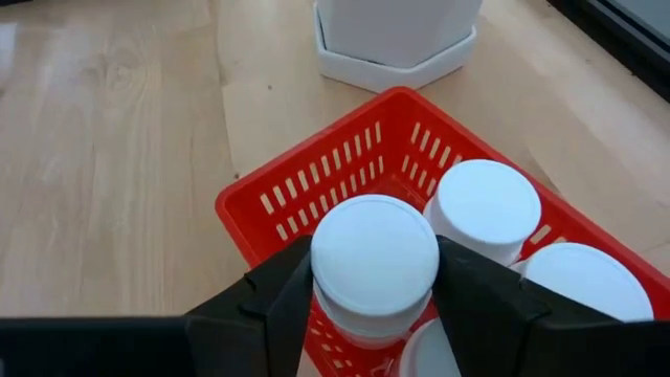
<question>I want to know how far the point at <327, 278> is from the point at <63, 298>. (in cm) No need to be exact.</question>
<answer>roughly 18 cm</answer>
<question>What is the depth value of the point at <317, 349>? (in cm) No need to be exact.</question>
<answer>roughly 12 cm</answer>
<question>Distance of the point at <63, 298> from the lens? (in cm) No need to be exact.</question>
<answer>roughly 18 cm</answer>
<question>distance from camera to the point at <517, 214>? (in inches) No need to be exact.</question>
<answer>roughly 5 in</answer>
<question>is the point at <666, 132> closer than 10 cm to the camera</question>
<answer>nope</answer>
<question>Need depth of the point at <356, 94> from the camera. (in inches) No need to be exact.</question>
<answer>roughly 10 in</answer>
